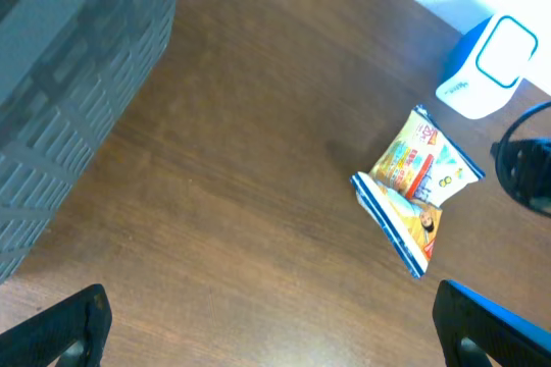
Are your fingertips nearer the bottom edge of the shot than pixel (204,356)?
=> No.
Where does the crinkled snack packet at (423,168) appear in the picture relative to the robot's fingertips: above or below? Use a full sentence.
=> The crinkled snack packet at (423,168) appears above the robot's fingertips in the picture.
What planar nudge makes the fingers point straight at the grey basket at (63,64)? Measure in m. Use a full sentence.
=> To aim the arm at the grey basket, jog it 0.107 meters to the left and 0.053 meters up.
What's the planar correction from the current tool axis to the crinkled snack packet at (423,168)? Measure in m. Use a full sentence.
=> The alignment correction needed for the crinkled snack packet at (423,168) in the gripper frame is 0.188 meters to the right and 0.093 meters down.
